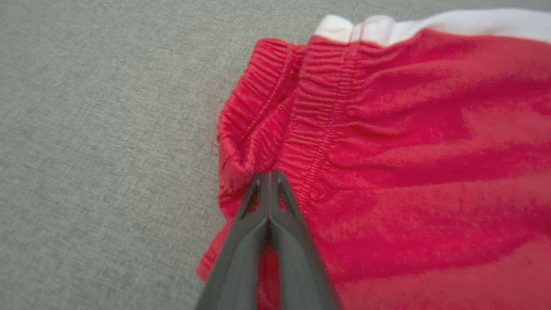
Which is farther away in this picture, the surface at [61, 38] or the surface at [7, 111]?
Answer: surface at [61, 38]
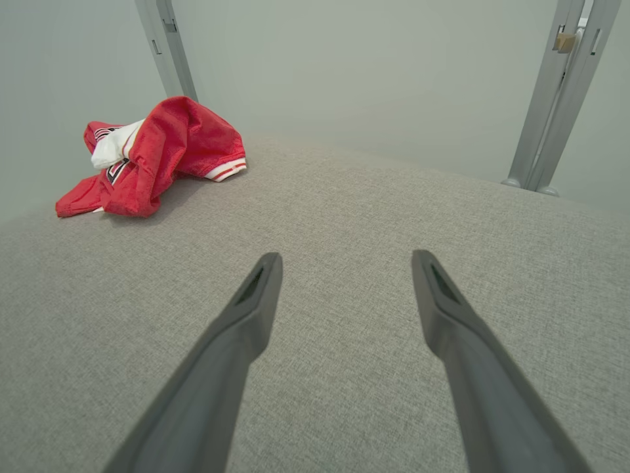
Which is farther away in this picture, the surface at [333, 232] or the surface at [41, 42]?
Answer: surface at [41, 42]
